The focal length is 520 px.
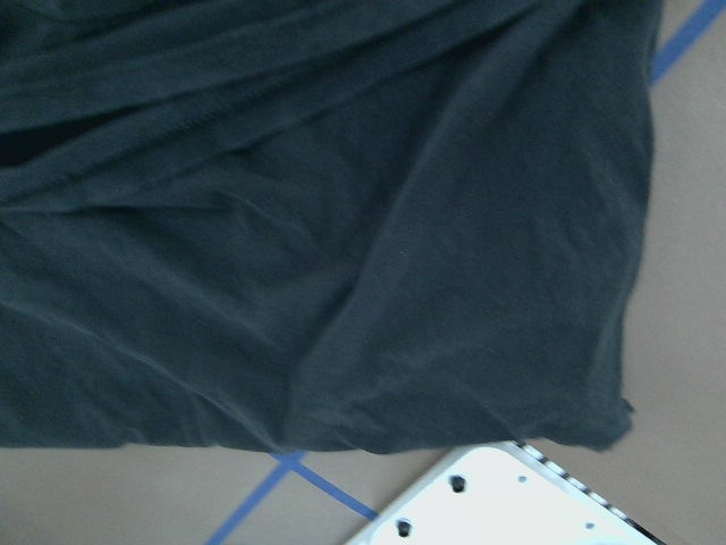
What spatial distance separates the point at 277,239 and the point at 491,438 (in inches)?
7.33

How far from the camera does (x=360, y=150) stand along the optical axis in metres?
0.254

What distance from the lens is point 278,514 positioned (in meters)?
0.416

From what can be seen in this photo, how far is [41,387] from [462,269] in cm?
31.1

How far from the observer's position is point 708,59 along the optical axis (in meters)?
0.242

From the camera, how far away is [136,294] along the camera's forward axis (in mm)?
315

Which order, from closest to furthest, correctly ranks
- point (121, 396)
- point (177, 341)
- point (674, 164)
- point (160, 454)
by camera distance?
point (674, 164)
point (177, 341)
point (121, 396)
point (160, 454)

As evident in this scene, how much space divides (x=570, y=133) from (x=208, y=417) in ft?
0.959

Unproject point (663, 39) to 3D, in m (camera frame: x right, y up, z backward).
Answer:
(0.138, 0.107, -0.241)

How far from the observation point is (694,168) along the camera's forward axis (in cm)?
26.2

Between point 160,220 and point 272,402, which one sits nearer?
point 160,220

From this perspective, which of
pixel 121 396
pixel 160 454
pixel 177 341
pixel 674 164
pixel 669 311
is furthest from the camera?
pixel 160 454

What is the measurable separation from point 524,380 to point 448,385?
0.044 m

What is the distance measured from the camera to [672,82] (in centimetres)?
24.7

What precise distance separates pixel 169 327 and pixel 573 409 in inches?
9.71

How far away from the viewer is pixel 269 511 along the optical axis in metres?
0.416

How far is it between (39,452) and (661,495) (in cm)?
47.7

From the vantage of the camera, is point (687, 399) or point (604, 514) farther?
point (604, 514)

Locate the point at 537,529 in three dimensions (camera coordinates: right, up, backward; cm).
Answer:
(12.0, -18.0, -36.4)

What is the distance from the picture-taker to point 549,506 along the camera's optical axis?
35.7 cm

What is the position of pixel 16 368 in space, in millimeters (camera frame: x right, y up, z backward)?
(-245, -69, -369)

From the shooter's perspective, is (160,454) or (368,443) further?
(160,454)

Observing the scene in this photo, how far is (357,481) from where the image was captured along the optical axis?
0.388m
